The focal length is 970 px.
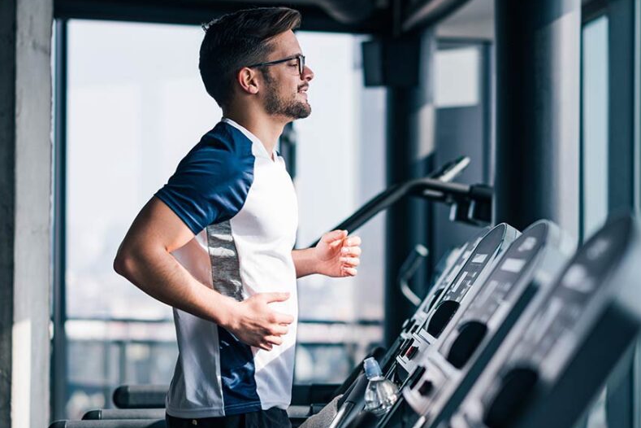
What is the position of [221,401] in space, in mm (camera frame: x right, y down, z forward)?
(-192, 362, 1867)

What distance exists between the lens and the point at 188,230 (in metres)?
1.76

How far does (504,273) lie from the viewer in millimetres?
1368

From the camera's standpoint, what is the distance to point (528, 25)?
290cm

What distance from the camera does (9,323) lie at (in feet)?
10.6

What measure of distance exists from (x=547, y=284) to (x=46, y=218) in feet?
8.83

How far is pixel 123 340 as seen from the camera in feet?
22.5

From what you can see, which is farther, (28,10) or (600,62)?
(600,62)

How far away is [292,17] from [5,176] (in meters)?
1.55

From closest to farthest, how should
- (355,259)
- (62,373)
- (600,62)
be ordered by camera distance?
1. (355,259)
2. (600,62)
3. (62,373)

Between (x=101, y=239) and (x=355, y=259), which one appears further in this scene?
(x=101, y=239)

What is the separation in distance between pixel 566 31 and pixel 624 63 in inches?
83.9

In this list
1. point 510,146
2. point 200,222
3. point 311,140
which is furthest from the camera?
point 311,140

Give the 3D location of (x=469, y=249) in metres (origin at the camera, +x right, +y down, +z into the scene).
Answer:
(0.33, 0.08, 2.16)

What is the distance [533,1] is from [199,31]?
3533 mm

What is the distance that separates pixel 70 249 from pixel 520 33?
4085 millimetres

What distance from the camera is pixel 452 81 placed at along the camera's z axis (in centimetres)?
655

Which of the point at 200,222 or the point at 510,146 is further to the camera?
the point at 510,146

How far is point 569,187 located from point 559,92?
11.2 inches

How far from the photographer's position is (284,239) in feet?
6.26

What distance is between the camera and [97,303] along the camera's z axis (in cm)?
667

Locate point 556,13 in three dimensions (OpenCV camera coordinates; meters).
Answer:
(0.70, -0.59, 2.88)

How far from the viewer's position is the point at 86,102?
21.4ft
